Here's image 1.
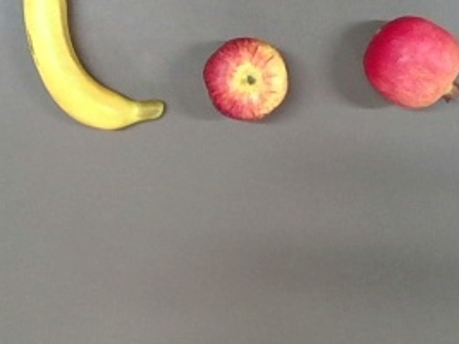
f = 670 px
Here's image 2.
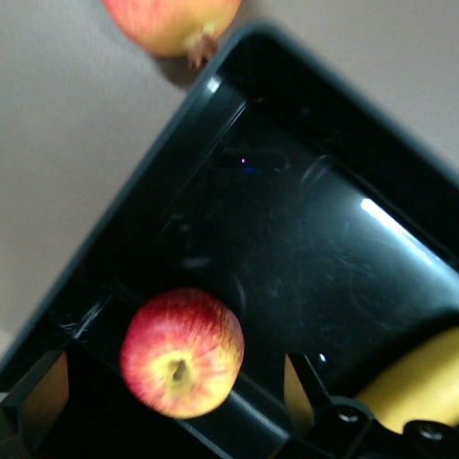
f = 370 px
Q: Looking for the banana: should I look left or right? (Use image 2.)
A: right
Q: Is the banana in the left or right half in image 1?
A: left
